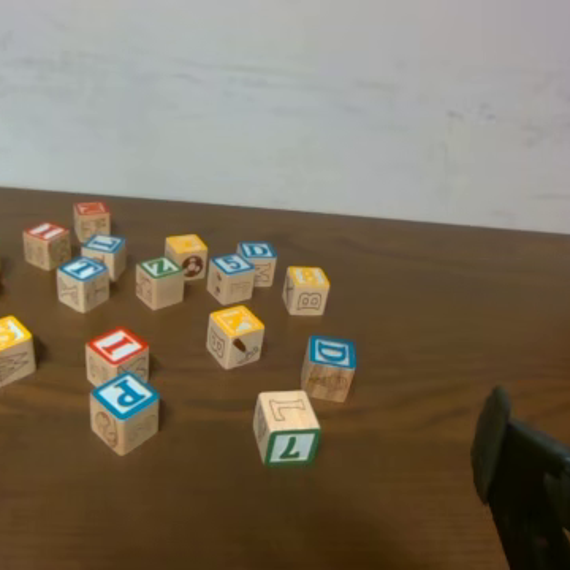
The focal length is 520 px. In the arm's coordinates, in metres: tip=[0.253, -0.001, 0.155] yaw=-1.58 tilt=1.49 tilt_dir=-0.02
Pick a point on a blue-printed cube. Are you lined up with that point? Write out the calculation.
Blue-printed cube: pixel (331, 355)
Going straight down, the gripper lands: below the picture
Offset right in the picture ~ 0.089 m
Offset up in the picture ~ 0.212 m
Picture right, in the arm's axes = (cos(yaw), sin(yaw)) = (cos(-1.58), sin(-1.58)) = (-0.009, -1.000)
Picture up, in the arm's axes = (-sin(yaw), cos(yaw)) = (1.000, -0.009)
Move = offset right * picture right + offset up * picture up = 0.089 * (-0.009, -1.000) + 0.212 * (1.000, -0.009) = (0.211, -0.091) m
New position = tip + move = (0.253, -0.001) + (0.211, -0.091) = (0.464, -0.092) m
Distance to move = sqrt(0.211**2 + (-0.091)**2) = 0.230 m
Lined up (within 0.02 m)? 0.230 >= 0.02, so no
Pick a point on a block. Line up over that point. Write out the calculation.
Block: pixel (124, 398)
Going straight down, the gripper lands: below the picture
Offset right in the picture ~ -0.041 m
Offset up in the picture ~ 0.157 m
Picture right, in the arm's axes = (cos(yaw), sin(yaw)) = (cos(-1.58), sin(-1.58)) = (-0.009, -1.000)
Picture up, in the arm's axes = (-sin(yaw), cos(yaw)) = (1.000, -0.009)
Move = offset right * picture right + offset up * picture up = -0.041 * (-0.009, -1.000) + 0.157 * (1.000, -0.009) = (0.157, 0.040) m
New position = tip + move = (0.253, -0.001) + (0.157, 0.040) = (0.410, 0.039) m
Distance to move = sqrt(0.157**2 + 0.040**2) = 0.162 m
Lined up before the move (within 0.02 m)? 0.162 >= 0.02, so no
